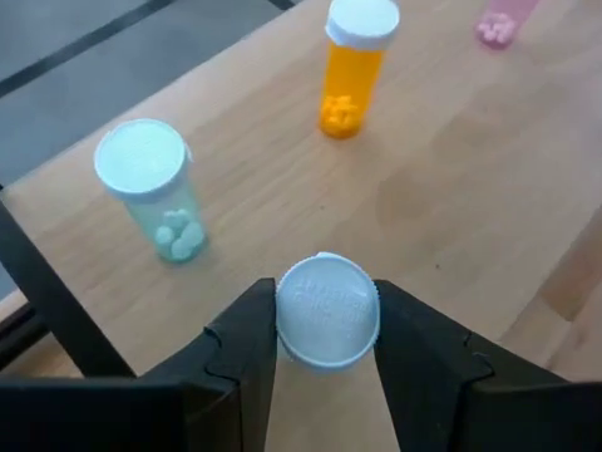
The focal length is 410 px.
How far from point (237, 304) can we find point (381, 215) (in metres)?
0.111

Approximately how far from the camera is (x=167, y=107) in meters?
0.203

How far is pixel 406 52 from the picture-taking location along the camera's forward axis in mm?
230

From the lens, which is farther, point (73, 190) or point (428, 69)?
point (428, 69)

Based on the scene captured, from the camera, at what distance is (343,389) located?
0.151 metres

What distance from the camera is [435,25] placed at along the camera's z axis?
0.241 meters

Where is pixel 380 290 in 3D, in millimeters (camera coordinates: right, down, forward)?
(19, 16, 98)

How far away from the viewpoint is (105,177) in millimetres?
113

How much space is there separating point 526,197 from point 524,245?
0.025m

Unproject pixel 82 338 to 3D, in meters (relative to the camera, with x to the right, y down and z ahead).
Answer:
(-0.067, 0.034, 0.123)

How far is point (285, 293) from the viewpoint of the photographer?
9.8 centimetres

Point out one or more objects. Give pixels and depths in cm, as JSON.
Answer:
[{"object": "shelf", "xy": [455, 188], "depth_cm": 19.2}, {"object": "medicine bottle", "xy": [326, 312], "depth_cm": 9.6}]

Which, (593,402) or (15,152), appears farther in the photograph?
(15,152)

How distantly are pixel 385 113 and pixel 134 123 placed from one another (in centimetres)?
13.1

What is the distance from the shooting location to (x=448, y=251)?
0.584ft

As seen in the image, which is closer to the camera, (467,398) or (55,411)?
(55,411)

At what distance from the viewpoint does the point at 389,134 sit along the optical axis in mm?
204
